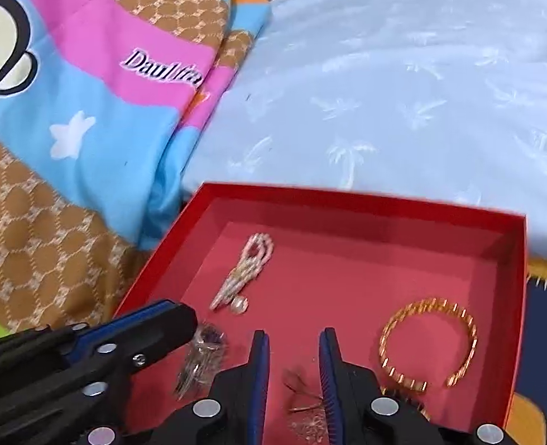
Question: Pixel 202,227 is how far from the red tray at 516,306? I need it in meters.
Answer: 0.234 m.

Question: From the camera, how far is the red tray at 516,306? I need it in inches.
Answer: 5.5 in.

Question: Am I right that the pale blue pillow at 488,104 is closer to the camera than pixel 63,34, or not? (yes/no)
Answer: Yes.

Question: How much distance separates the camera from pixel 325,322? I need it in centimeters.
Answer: 21.4 cm.

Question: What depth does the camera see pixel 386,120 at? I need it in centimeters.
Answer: 26.9 cm.

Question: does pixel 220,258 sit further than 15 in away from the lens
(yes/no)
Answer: No.

